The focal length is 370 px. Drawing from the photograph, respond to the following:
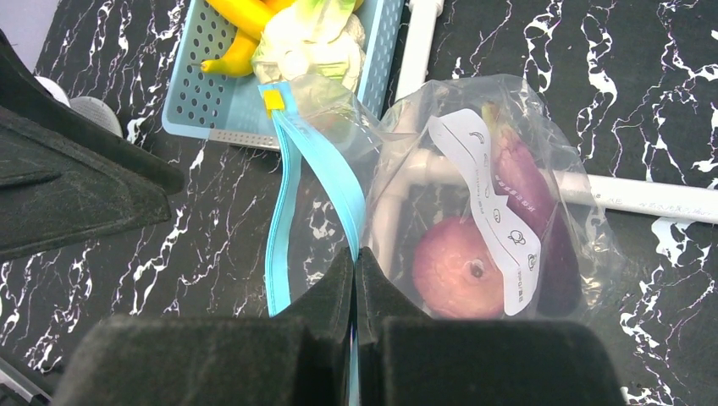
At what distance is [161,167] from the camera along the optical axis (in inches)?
8.19

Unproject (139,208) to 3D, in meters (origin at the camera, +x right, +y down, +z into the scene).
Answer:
(-0.079, 0.001, 0.130)

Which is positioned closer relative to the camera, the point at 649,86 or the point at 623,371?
the point at 623,371

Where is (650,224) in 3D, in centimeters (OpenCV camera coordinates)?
(23.6, 1.4, 29.4)

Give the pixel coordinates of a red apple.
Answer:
[458,271]

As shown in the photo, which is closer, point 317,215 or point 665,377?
point 665,377

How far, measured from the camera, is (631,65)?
0.314 metres

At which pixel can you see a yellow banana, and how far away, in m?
[240,25], 0.380 m

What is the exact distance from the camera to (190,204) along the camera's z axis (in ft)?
1.467

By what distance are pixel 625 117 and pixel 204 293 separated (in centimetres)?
45.8

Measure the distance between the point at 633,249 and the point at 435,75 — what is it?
23.4cm

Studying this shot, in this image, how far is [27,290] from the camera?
0.521 m

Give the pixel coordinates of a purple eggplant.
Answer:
(525, 194)

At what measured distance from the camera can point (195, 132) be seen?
0.351 metres

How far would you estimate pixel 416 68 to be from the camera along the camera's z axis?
1.150ft

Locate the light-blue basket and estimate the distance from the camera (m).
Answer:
(212,101), 0.412 m

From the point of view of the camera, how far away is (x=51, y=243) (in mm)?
119

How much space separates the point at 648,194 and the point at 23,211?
1.192 feet

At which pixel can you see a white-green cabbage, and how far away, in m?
(314, 43), 0.323 m

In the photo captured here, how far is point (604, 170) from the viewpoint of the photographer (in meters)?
0.310

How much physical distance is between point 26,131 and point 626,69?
0.403 meters

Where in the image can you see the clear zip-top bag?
[398,152]

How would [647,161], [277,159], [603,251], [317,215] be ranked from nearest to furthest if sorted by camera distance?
[603,251] → [647,161] → [317,215] → [277,159]
